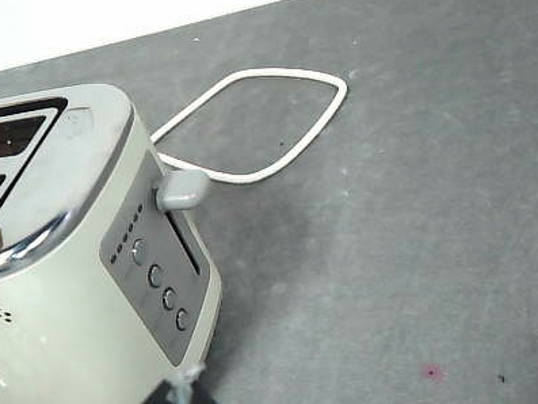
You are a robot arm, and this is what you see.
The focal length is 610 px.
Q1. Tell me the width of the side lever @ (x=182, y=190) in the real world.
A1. Looks like 1.2 in.

